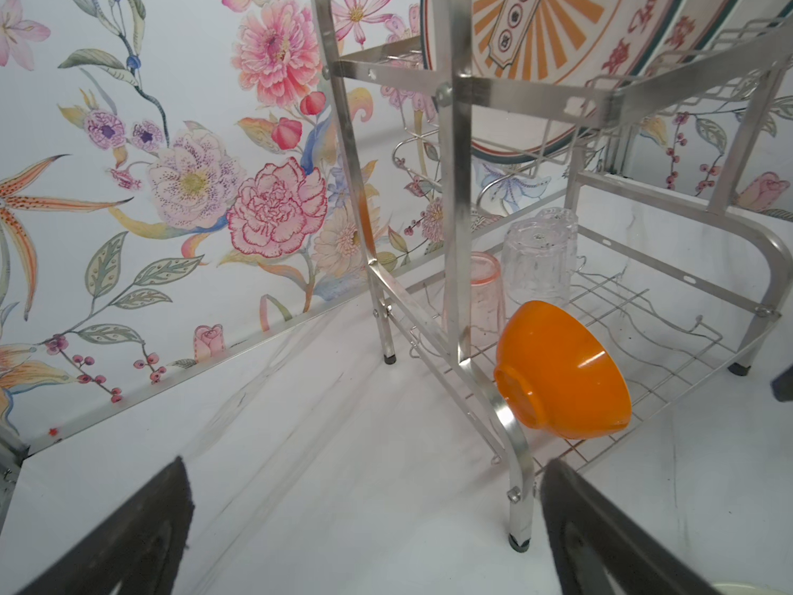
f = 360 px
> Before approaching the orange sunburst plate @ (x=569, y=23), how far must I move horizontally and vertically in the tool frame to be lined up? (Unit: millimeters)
right by 120 millimeters, up by 118 millimeters
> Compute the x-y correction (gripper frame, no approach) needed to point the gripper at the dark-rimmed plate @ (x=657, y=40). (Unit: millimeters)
right by 128 millimeters, up by 104 millimeters
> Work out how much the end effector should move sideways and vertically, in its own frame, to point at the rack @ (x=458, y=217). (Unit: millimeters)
right by 54 millimeters, up by 26 millimeters
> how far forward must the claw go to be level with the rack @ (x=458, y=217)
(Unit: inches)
5.2 inches
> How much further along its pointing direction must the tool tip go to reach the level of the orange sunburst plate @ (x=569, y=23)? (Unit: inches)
7.2 inches
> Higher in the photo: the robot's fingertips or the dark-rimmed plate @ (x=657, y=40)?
the dark-rimmed plate @ (x=657, y=40)
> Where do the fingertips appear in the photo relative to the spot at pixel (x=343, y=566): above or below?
above
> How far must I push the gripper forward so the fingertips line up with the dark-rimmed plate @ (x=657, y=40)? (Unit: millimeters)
118 millimeters
